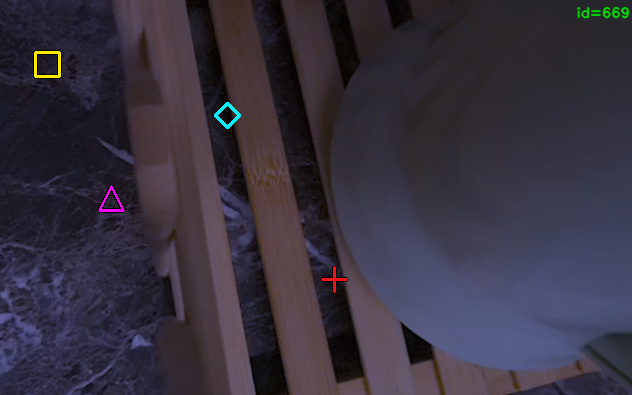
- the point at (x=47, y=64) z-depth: 23.9 centimetres
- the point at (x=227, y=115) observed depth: 25.3 centimetres
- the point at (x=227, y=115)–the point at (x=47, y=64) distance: 8.7 centimetres
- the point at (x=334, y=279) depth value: 24.6 centimetres
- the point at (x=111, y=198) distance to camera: 23.6 centimetres
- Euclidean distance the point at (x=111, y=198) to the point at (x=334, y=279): 10.5 centimetres
